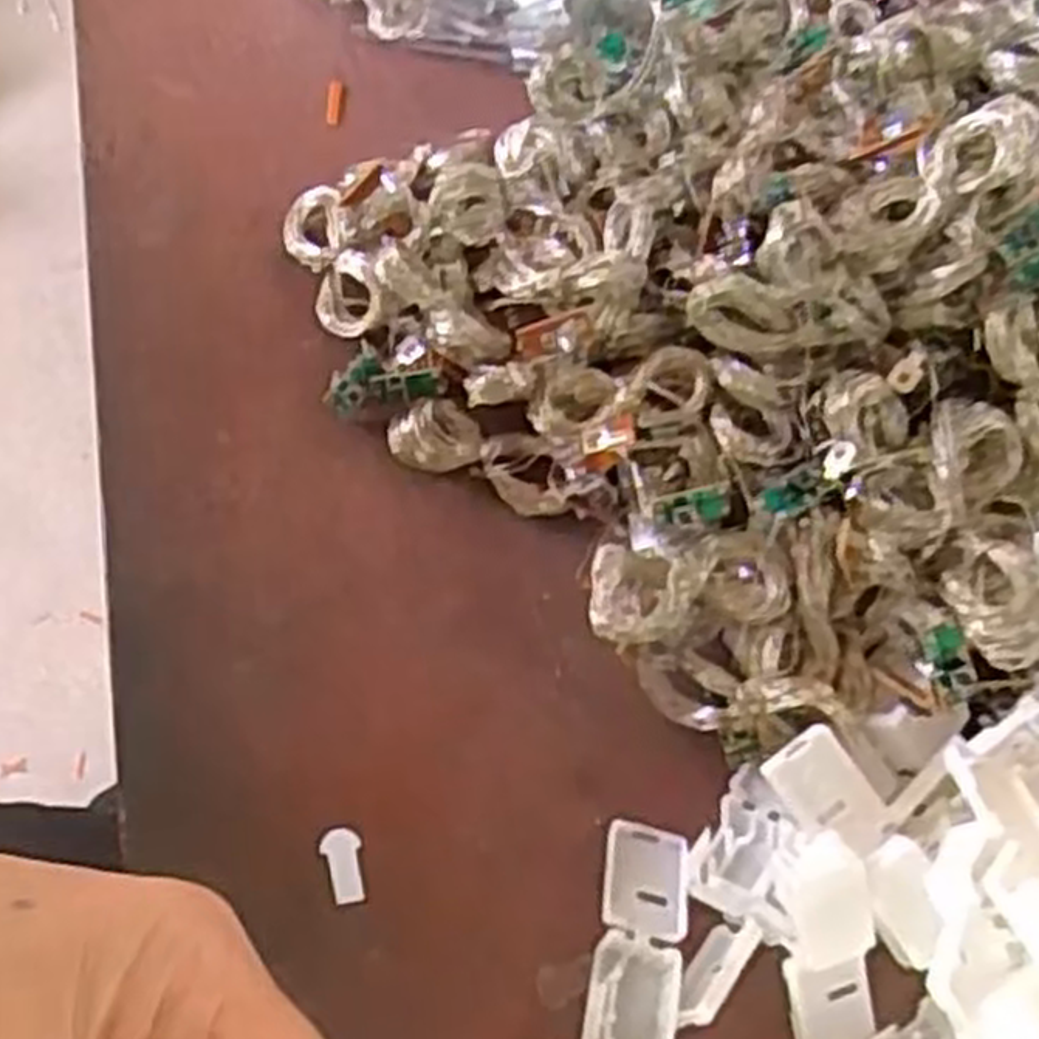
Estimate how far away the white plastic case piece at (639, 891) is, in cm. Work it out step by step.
Opposite edges: (645, 825), (645, 942)
Real size ≈ 2.9 cm
Size in the image = 942 - 825 = 117 px
Focal length ≈ 1240 px
Distance from the camera = focal length * real size / size in the image = 1240 * 2.9 / 117 = 30.7 cm
